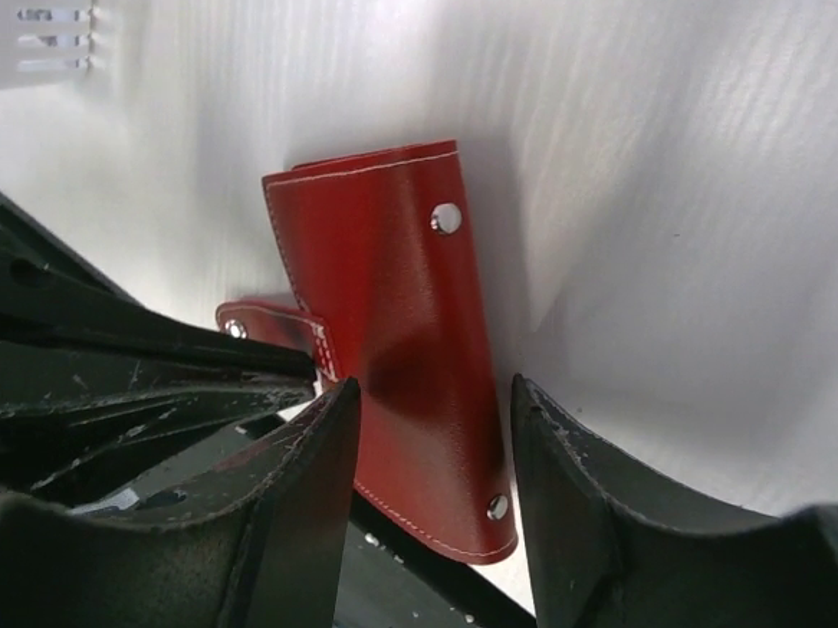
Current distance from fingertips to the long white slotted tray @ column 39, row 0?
Something like 18.7 cm.
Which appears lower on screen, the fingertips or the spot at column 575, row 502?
The spot at column 575, row 502 is lower in the 2D image.
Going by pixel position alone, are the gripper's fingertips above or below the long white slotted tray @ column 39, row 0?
The gripper's fingertips appear below the long white slotted tray @ column 39, row 0 in the camera image.
